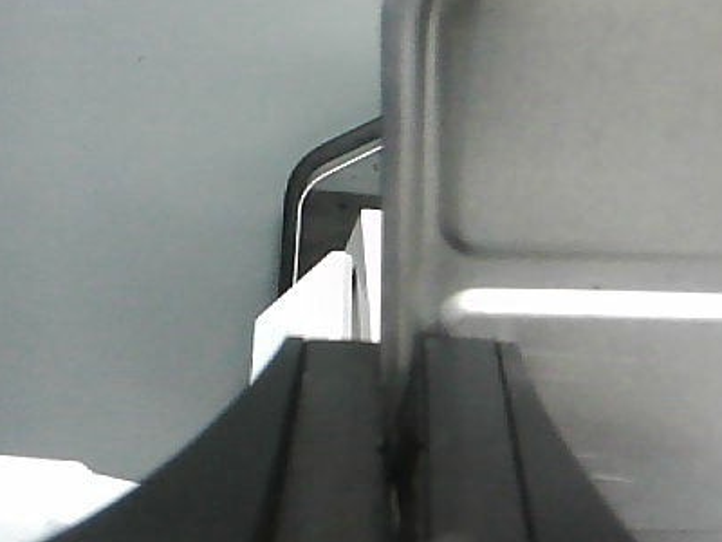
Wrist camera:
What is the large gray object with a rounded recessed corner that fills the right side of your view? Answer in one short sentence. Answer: It looks like a gray, tray-like metal object, though its exact identity isn't clear.
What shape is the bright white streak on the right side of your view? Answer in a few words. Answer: Long, thin horizontal bar
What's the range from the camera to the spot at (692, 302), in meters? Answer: 0.121
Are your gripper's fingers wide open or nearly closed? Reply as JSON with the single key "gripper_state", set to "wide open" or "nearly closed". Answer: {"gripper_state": "nearly closed"}
